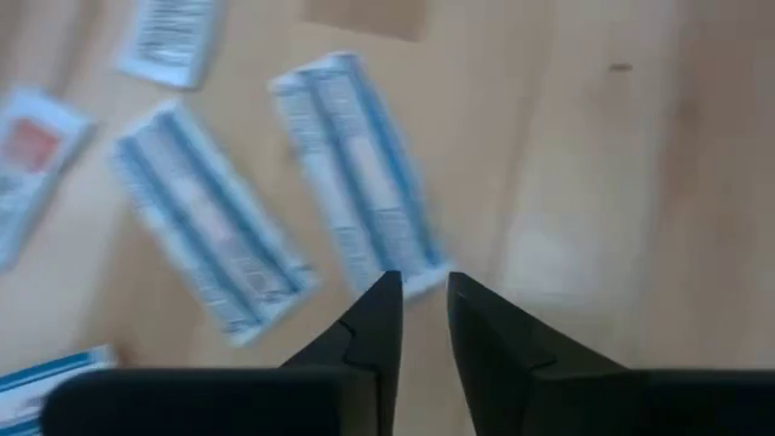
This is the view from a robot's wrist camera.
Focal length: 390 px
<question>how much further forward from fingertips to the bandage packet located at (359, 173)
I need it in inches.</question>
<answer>Around 1.4 in.</answer>
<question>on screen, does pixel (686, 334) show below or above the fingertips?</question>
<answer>Below.</answer>
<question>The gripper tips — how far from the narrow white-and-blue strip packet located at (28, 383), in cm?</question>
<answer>Around 13.4 cm.</answer>
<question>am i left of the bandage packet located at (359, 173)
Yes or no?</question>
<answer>No.</answer>
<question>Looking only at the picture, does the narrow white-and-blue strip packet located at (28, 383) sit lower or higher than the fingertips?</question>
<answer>Lower.</answer>
